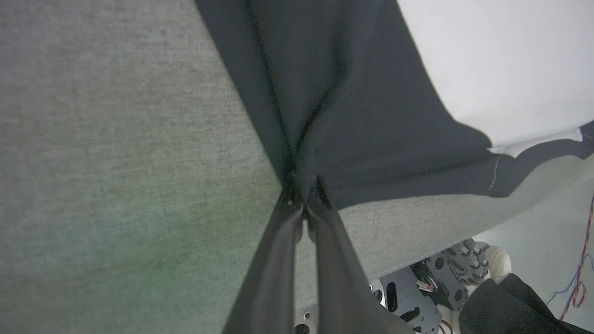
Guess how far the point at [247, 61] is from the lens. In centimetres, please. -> 9.6 cm, roughly.
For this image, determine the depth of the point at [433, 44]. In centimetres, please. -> Close to 13.0 cm.
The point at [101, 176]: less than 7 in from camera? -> Yes.
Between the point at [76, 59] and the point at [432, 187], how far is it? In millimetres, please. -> Best guess: 202 mm.
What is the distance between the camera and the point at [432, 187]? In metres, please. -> Looks like 0.162 m.
